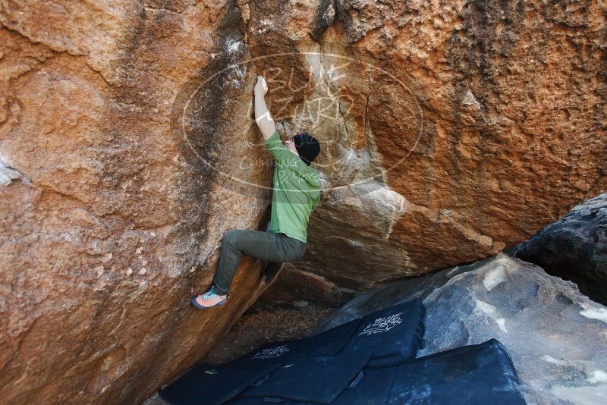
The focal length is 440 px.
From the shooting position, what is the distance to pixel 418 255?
3.28 m

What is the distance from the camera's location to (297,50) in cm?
229

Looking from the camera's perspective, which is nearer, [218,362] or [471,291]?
[471,291]

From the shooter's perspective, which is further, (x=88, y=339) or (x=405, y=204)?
(x=405, y=204)

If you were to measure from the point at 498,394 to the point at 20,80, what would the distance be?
2381 mm

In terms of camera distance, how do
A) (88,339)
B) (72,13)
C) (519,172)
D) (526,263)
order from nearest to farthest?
(72,13) < (88,339) < (519,172) < (526,263)

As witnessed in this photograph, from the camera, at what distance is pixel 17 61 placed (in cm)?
165

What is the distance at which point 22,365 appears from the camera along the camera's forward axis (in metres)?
1.81

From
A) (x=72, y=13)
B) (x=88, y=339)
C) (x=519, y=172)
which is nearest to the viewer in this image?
(x=72, y=13)

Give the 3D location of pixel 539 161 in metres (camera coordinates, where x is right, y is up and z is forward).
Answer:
(1.34, 0.23, 2.47)

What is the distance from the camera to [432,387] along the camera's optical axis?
2105 millimetres

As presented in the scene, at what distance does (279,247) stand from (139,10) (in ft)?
4.65

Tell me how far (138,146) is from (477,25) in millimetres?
1705

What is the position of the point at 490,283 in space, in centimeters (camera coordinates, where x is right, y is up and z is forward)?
(122, -53, 284)

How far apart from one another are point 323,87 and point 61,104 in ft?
4.30

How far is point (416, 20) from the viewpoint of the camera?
2094 millimetres

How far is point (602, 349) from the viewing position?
2260 mm

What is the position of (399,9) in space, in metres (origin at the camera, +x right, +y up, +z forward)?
(0.46, 0.92, 2.08)

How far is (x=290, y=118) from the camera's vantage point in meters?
2.63

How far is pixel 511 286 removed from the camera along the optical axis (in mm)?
2789

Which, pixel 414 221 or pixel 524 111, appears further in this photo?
pixel 414 221

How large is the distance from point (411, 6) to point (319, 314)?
2.72 meters

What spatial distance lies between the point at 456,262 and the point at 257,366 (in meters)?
1.62
